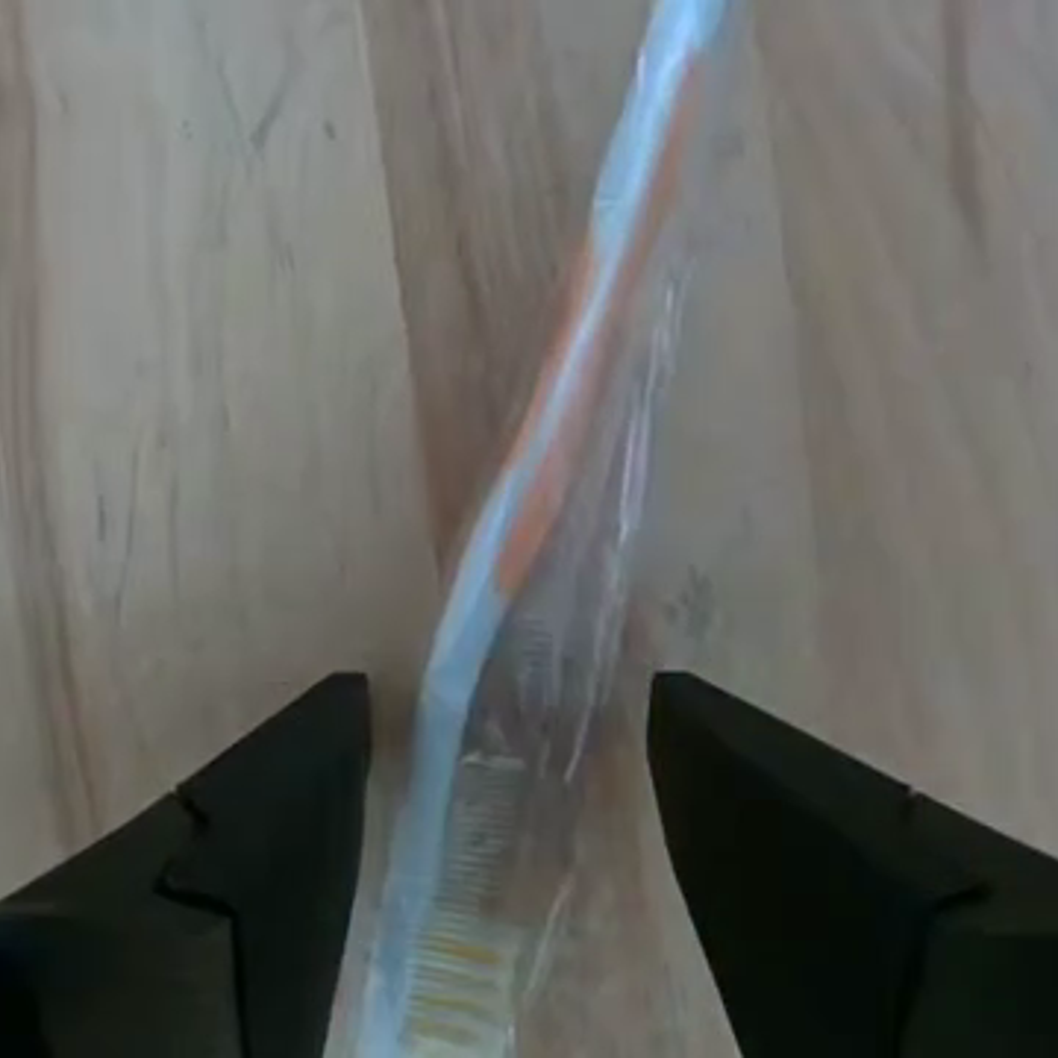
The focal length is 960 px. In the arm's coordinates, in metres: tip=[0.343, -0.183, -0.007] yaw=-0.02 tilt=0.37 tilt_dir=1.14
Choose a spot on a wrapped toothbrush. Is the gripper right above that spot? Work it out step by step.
Wrapped toothbrush: at (539, 559)
Going straight down, the gripper lands at: (501, 704)
Gap right in the picture ≈ 0.004 m
Gap up in the picture ≈ 0.017 m
Picture right, in the arm's axes = (cos(yaw), sin(yaw)) = (cos(-0.02), sin(-0.02)) = (1.000, -0.020)
Picture up, in the arm's axes = (-sin(yaw), cos(yaw)) = (0.020, 1.000)
Move = gap right · picture right + gap up · picture up = 0.004 · (1.000, -0.020) + 0.017 · (0.020, 1.000) = (0.004, 0.017) m
Target = tip + move = (0.343, -0.183) + (0.004, 0.017) = (0.347, -0.166) m
Distance to move = √(0.004² + 0.017²) = 0.017 m
Lined up (within 0.02 m)? 0.017 < 0.02, so yes
